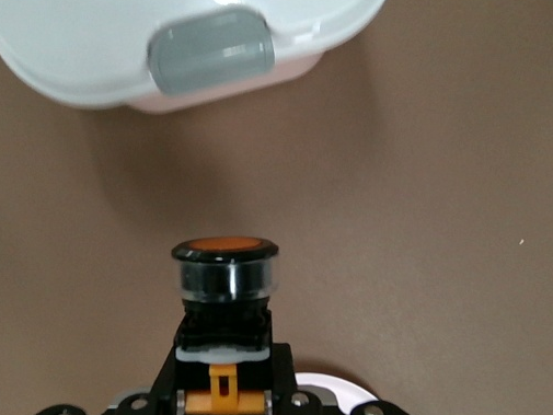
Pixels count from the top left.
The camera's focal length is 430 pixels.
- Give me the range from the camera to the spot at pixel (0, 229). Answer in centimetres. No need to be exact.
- about 37 cm
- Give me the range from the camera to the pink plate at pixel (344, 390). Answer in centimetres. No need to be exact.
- about 36 cm
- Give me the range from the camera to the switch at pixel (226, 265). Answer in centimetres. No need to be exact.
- about 13 cm
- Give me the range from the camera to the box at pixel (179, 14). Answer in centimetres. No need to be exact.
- about 22 cm
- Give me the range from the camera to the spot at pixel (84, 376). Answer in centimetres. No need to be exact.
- about 37 cm
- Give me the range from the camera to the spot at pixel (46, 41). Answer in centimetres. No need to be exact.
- about 22 cm
